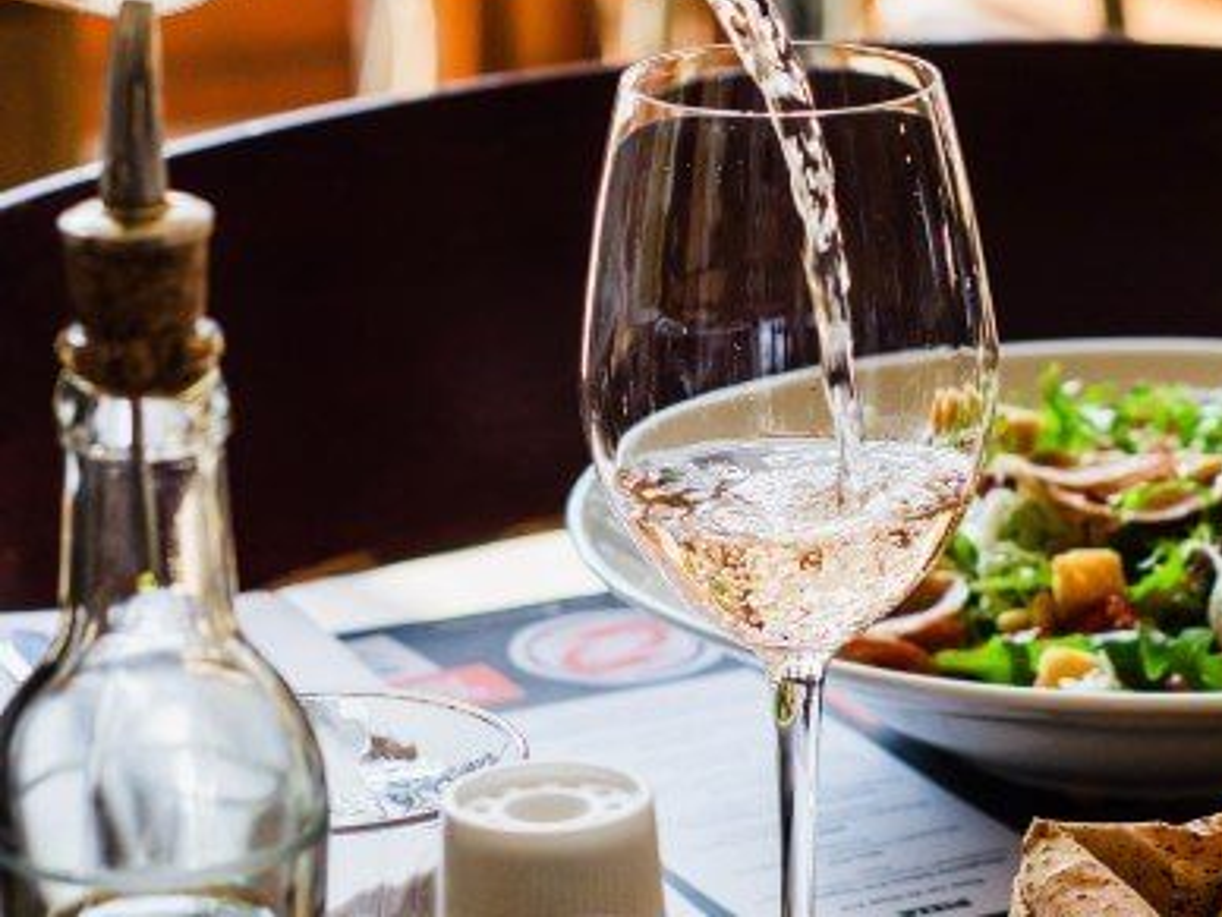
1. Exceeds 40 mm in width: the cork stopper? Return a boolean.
false
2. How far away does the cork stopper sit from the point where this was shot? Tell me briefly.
The camera is 763 mm from the cork stopper.
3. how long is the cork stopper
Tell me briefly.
It measures roughly 68 mm.
